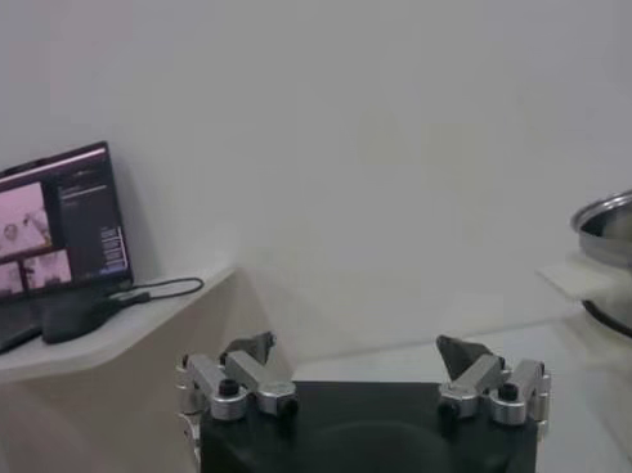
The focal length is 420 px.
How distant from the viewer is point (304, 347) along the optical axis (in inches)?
30.63

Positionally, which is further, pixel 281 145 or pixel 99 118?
pixel 99 118

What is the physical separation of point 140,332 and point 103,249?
344 mm

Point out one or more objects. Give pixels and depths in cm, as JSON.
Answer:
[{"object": "laptop", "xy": [44, 237], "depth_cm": 81.7}]

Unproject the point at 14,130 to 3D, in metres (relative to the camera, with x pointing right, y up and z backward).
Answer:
(-0.580, 0.205, -0.847)

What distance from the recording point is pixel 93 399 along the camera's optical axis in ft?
2.98

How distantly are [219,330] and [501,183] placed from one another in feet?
1.86

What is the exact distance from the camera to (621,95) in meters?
0.60

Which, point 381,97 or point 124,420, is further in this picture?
point 124,420

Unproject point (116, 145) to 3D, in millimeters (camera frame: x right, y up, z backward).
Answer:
(-367, 167, -803)

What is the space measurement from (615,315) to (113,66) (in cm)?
84.1

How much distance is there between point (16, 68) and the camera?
82.4 cm

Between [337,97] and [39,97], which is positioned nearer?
[337,97]

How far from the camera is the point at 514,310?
68.0 centimetres

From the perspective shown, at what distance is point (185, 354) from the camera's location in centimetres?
83.9

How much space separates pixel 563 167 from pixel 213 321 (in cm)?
66.2

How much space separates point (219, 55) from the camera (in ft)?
2.40

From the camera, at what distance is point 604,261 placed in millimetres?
322
